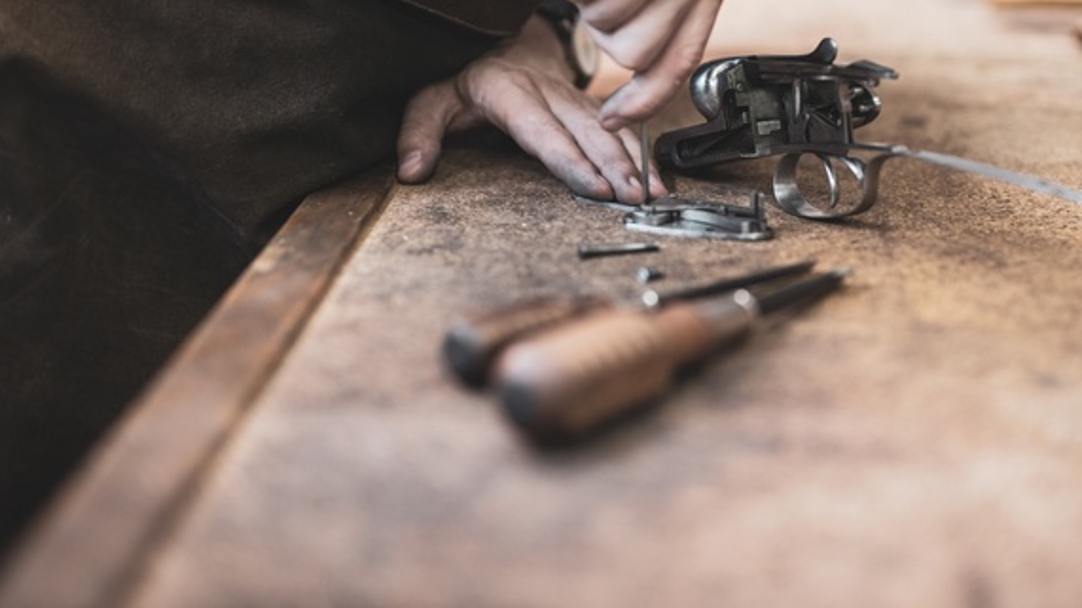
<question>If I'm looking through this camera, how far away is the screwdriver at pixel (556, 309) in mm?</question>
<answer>760</answer>
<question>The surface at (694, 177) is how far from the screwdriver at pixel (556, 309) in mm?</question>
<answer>269</answer>
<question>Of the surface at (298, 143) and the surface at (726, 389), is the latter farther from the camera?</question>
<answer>No.</answer>
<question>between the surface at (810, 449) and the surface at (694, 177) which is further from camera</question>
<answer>surface at (694, 177)</answer>
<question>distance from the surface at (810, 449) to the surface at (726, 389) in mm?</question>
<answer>51</answer>
